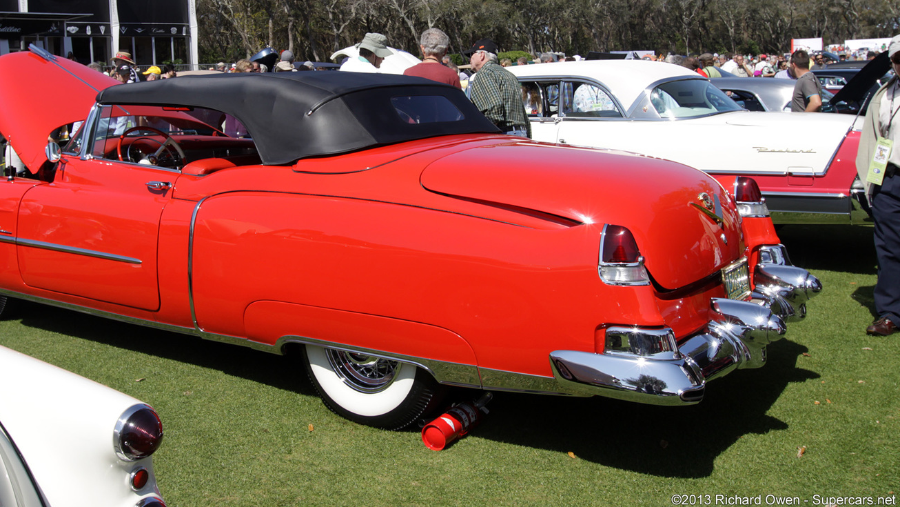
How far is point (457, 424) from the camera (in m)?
3.246
